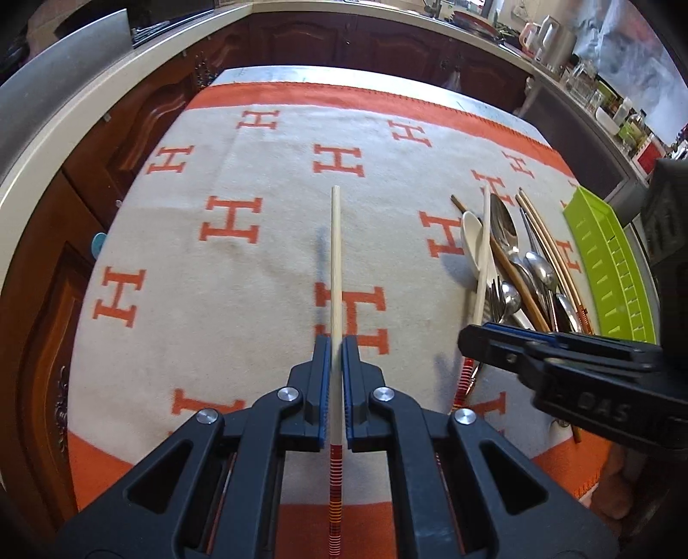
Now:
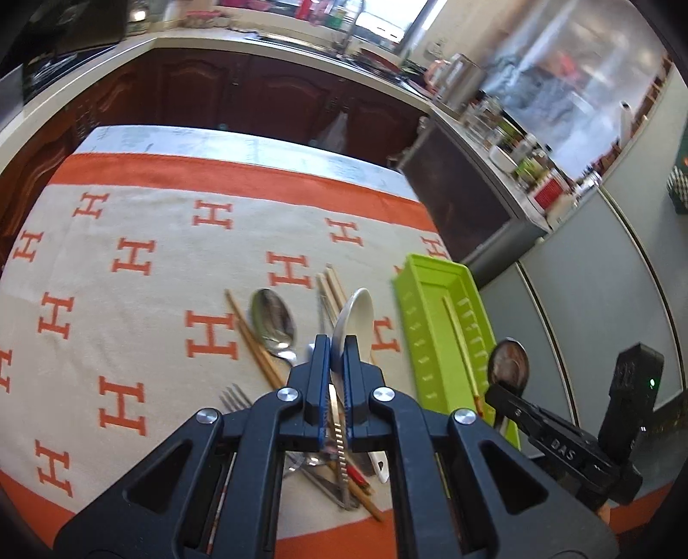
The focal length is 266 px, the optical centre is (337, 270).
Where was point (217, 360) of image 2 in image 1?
[461, 261]
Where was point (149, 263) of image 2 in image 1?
[360, 166]
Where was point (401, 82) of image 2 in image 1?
[499, 44]
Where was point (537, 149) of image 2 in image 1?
[634, 114]
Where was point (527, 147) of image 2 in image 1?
[626, 111]
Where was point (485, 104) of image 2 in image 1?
[581, 66]
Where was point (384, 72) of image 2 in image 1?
[483, 33]
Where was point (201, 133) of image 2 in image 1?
[353, 72]
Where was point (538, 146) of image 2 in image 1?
[633, 111]
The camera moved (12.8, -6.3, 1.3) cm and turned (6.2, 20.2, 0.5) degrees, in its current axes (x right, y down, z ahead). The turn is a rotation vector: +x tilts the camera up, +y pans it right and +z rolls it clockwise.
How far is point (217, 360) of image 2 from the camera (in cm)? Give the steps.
In image 1: (461, 261)
Lens distortion: too large to triangulate
Depth by eye ≈ 20.2 cm
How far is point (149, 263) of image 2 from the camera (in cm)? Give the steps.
In image 1: (360, 166)
Lens distortion: too large to triangulate
Depth by eye ≈ 21.9 cm
